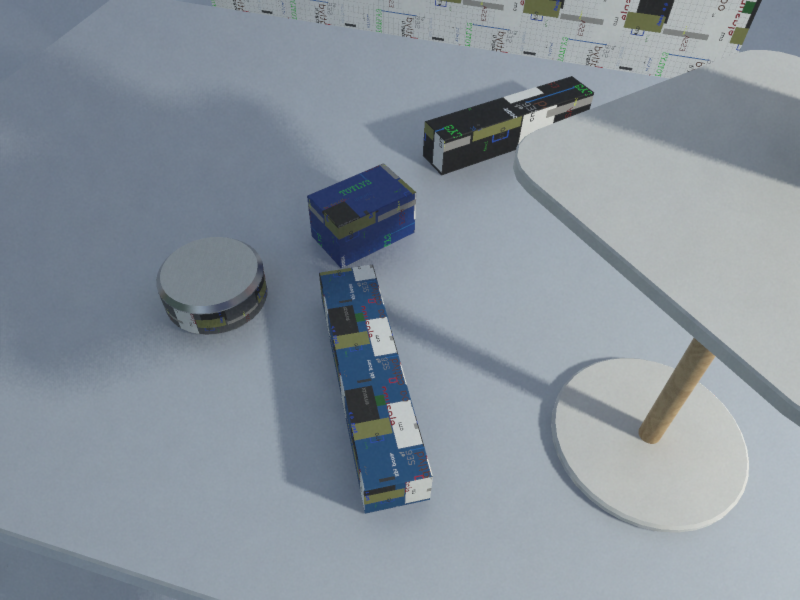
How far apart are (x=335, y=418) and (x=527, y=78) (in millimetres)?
519

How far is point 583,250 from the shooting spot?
59.1cm

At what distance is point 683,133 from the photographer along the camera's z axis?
315mm

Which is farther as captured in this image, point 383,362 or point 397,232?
point 397,232

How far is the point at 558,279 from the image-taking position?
56.6 cm

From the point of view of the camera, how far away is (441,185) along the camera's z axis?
648 mm

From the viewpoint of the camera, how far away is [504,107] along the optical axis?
0.665 m

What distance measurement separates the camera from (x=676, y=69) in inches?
40.56

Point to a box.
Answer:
(500, 124)

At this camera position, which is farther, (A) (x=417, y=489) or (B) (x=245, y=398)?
(B) (x=245, y=398)

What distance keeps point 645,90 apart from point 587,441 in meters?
0.240

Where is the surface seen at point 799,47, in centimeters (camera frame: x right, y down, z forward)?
(141.0, -89.1, 226.1)

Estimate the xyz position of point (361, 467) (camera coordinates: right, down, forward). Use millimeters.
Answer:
(-24, 106, 406)

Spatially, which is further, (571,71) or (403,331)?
(571,71)

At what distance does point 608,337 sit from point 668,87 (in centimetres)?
23.4

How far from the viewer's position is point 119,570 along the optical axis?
399 millimetres

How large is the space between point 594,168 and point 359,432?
8.94 inches

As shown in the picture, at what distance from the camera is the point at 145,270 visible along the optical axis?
22.19 inches
